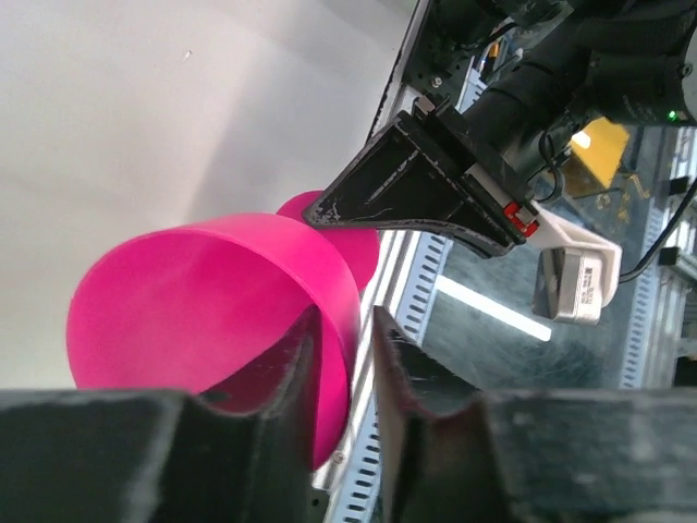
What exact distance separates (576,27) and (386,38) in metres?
0.262

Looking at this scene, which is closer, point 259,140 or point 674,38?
point 674,38

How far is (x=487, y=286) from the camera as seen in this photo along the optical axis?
0.487 m

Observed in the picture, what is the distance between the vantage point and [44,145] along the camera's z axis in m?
0.308

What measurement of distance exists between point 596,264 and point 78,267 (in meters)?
0.346

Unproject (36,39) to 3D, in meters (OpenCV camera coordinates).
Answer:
(-0.234, -0.165, 0.311)

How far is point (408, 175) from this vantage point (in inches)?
9.66

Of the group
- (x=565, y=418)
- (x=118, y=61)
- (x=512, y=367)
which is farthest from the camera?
(x=512, y=367)

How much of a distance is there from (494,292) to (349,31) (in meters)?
0.326

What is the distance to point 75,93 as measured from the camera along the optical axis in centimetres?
31.9

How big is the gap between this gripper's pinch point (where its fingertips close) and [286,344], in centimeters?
4.6

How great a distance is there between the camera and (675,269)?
0.644 m

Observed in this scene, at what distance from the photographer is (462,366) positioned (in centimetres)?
46.3

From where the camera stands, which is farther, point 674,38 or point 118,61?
point 118,61

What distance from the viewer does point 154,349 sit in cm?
16.4

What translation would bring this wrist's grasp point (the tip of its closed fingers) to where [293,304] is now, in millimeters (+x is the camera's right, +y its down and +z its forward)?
(-24, 0, 40)

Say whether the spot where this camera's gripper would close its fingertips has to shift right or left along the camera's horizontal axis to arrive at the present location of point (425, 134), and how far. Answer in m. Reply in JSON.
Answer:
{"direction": "right", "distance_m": 0.043}

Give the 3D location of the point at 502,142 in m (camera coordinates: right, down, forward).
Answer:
(0.083, -0.066, 0.233)

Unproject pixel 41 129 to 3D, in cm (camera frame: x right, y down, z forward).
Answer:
(-22.8, -9.8, 30.8)

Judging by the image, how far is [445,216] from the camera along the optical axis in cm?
24.1

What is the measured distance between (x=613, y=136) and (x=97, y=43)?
620mm

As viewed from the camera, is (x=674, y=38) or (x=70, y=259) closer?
(x=674, y=38)

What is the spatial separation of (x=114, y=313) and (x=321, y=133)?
301mm

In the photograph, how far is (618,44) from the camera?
0.200 metres

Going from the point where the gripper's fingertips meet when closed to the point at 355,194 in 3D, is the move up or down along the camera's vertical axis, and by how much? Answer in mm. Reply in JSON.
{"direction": "up", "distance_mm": 59}

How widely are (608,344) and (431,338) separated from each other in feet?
0.982

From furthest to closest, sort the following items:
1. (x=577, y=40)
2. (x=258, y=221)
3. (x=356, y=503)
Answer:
(x=356, y=503)
(x=577, y=40)
(x=258, y=221)
